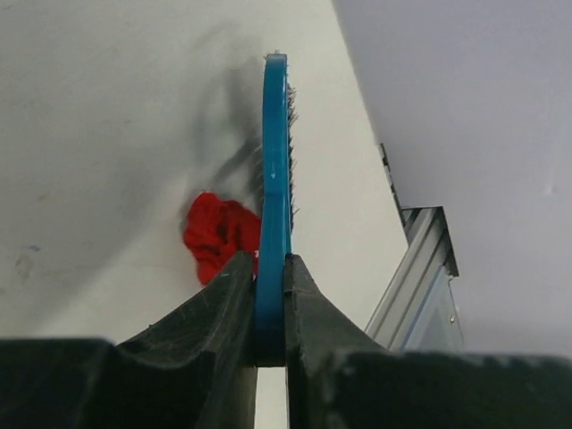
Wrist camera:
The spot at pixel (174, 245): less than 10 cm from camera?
no
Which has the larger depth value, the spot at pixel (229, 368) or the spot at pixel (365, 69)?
spot at pixel (365, 69)
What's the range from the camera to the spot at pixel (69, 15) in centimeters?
16.5
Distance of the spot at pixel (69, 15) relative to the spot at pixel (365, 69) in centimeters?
25.6
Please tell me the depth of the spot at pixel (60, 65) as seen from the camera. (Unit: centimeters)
16.3
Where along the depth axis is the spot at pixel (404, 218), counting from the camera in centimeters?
44.7
